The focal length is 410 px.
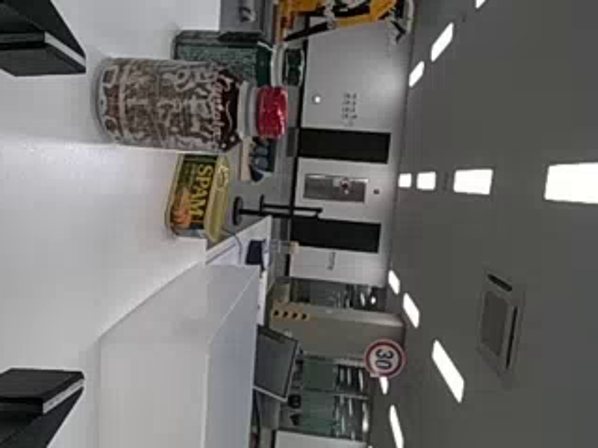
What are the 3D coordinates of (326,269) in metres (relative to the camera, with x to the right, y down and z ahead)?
(0.516, 0.893, 7.921)

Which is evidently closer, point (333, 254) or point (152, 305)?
point (152, 305)

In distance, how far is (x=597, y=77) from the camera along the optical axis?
107.95 inches

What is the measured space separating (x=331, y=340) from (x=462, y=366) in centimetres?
239.5

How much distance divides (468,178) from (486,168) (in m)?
0.443

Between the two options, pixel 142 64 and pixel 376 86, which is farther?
pixel 376 86

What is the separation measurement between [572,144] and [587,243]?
73.2 cm

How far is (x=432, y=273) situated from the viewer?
18.562 feet

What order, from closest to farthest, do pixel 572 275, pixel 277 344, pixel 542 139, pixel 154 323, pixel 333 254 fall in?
pixel 154 323 → pixel 277 344 → pixel 572 275 → pixel 542 139 → pixel 333 254

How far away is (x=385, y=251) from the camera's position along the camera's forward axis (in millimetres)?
7736

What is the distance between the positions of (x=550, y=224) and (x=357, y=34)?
5.033 meters

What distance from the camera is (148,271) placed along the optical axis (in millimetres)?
402

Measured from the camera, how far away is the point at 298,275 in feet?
26.252

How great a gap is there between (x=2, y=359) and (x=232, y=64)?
1.040ft

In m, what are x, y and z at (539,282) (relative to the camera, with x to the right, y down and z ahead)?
(1.855, 0.457, 3.200)

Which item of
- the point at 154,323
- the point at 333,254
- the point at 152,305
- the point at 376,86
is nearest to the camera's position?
the point at 154,323

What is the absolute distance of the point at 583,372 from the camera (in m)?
2.644

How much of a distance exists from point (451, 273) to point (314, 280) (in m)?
3.412

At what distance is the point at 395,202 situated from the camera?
7555 millimetres

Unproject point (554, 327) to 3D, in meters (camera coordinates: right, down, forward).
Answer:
(1.829, 0.747, 2.972)

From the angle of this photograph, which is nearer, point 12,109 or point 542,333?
point 12,109

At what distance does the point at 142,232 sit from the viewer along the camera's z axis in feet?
1.245

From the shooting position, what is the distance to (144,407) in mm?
324
